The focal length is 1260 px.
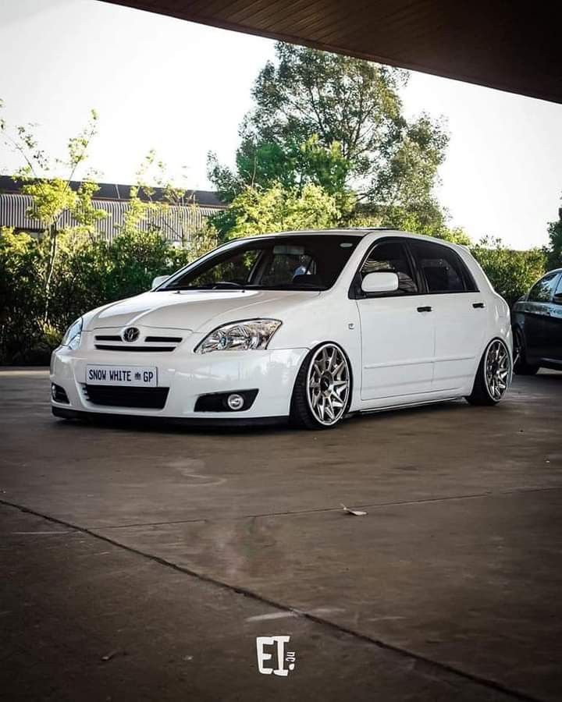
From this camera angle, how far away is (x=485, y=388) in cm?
1088

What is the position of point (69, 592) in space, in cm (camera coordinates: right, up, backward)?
(-70, -80, -414)

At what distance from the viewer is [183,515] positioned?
221 inches

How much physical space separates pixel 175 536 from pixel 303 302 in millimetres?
4113

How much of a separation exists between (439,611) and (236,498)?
2.28 m

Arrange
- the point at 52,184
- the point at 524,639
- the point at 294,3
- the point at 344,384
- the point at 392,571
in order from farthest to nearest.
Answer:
the point at 52,184 → the point at 294,3 → the point at 344,384 → the point at 392,571 → the point at 524,639

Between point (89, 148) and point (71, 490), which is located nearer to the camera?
point (71, 490)

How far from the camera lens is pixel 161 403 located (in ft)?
28.4

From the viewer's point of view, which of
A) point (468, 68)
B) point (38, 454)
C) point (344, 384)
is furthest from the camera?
point (468, 68)

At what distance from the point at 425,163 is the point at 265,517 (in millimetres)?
58243

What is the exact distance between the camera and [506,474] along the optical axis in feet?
23.1

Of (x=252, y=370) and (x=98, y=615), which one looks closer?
(x=98, y=615)

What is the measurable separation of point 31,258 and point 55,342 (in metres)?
1.42

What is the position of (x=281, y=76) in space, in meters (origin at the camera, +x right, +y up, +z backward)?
(0.02, 13.11, -60.03)

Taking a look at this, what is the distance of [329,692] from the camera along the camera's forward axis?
3127mm

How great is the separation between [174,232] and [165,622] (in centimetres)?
3120

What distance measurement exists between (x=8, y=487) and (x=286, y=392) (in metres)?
2.84

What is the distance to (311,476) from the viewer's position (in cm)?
688

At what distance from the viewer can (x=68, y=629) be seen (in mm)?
3697

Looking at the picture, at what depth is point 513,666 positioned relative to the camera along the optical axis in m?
3.36

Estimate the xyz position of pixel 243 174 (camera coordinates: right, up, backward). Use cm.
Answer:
(-169, 788, -5603)

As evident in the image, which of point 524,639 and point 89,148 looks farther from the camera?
point 89,148

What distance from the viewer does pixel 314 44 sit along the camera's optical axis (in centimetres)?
1540
